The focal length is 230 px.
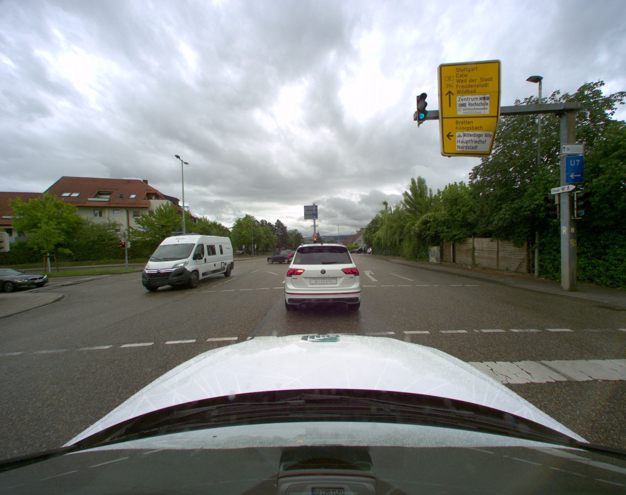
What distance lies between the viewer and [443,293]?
25.0 feet

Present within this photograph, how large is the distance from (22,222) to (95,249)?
305 inches

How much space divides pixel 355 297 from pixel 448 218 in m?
16.1

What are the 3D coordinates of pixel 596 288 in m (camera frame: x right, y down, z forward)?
(9.35, 1.41, 7.84)

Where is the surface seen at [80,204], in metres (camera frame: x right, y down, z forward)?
(-36.13, -6.22, 35.64)

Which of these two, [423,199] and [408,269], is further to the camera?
[423,199]

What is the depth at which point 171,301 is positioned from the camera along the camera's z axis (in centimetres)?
737

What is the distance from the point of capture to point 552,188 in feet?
27.3

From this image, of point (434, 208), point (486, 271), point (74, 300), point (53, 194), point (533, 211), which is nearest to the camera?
point (74, 300)

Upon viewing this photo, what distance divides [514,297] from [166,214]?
3989 centimetres

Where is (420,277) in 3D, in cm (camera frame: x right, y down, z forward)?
(513, 153, 1166)

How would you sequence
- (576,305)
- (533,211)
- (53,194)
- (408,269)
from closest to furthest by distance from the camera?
(576,305) < (533,211) < (408,269) < (53,194)

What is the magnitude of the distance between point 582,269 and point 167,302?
1481cm

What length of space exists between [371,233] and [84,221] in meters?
44.9

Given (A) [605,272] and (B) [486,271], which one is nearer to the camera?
(A) [605,272]

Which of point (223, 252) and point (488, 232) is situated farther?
point (488, 232)

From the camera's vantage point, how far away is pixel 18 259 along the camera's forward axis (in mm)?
29272

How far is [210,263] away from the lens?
12099mm

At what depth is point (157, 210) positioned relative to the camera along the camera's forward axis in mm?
33197

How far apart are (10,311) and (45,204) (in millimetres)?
36944

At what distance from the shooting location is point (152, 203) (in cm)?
3909

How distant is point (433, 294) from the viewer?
24.5 feet

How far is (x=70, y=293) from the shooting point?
11.9 m
